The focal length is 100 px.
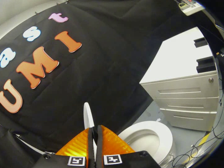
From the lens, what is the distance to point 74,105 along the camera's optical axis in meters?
0.91

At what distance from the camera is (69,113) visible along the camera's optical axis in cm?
89.4

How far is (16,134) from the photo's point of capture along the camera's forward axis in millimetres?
605

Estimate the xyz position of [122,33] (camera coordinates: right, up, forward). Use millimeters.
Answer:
(157, 737, 1138)

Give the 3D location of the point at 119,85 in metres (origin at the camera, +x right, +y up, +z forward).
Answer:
(0.083, -0.013, 1.116)

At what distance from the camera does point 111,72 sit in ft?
3.54

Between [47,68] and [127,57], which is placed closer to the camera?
[47,68]

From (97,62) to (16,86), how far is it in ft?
2.93

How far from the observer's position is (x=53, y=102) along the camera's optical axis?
2.711 ft

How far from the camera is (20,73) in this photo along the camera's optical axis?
680 millimetres

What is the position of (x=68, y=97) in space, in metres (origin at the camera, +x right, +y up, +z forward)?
(-0.404, -0.150, 0.891)

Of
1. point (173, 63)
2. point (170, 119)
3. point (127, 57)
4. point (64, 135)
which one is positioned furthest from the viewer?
point (127, 57)

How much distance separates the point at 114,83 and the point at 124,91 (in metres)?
0.15

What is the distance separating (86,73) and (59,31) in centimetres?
64.6

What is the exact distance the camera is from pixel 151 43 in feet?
4.07

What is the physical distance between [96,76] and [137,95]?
0.57 m

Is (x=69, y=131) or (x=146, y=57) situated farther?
(x=146, y=57)

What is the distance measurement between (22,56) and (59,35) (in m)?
0.48

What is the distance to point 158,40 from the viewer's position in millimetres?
1237

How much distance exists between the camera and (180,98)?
384 millimetres

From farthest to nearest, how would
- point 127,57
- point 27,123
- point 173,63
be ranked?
point 127,57, point 27,123, point 173,63

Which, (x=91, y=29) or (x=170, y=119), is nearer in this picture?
(x=170, y=119)

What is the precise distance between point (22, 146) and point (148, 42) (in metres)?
2.15
